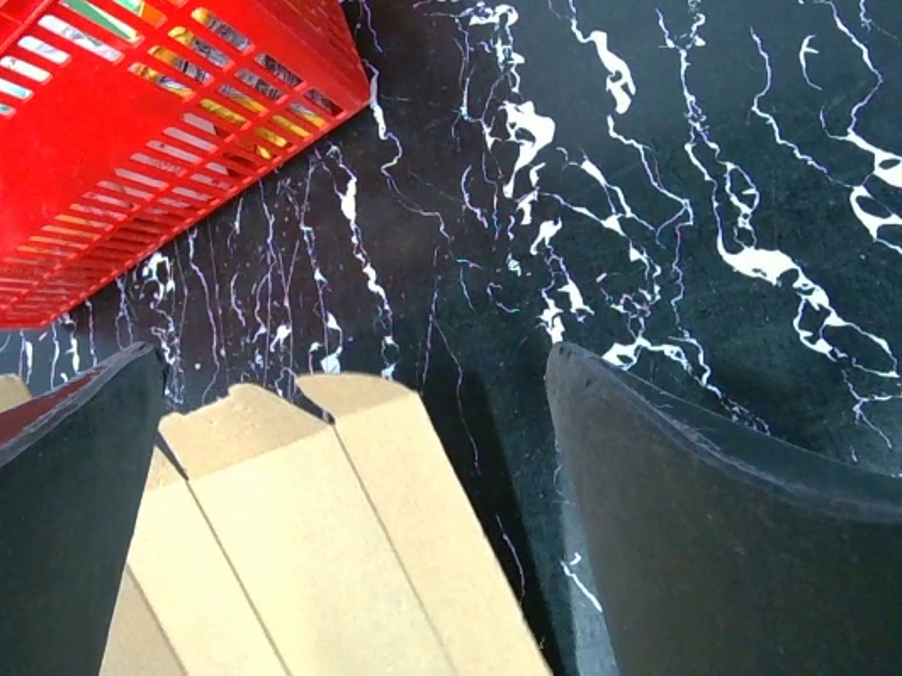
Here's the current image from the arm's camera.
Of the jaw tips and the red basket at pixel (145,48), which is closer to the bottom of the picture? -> The jaw tips are closer to the bottom edge than the red basket at pixel (145,48).
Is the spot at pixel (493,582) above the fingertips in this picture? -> No.
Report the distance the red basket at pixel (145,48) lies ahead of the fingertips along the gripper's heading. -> Only counting the approach direction, the red basket at pixel (145,48) is forward of the fingertip plane by 0.206 m.
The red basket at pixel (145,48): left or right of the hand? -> Relative to the gripper, the red basket at pixel (145,48) is on the left.
